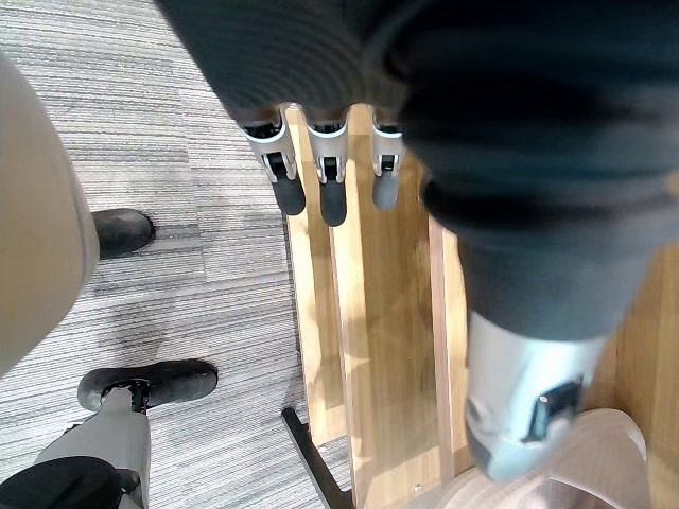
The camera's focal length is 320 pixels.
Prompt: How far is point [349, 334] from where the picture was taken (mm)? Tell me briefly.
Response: Point [349, 334] sits 320 mm from the camera.

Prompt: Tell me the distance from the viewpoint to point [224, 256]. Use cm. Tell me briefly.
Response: The z-distance from the camera to point [224, 256] is 51.5 cm.

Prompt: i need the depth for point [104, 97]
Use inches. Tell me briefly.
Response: The distance from the camera to point [104, 97] is 17.2 in.

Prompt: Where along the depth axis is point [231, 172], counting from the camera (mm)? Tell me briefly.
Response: Looking through the camera, point [231, 172] is about 508 mm away.

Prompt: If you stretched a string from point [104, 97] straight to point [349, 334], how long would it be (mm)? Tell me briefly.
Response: As the crow flies, point [104, 97] to point [349, 334] is 466 mm.

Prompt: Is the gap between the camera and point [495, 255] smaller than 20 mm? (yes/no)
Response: No

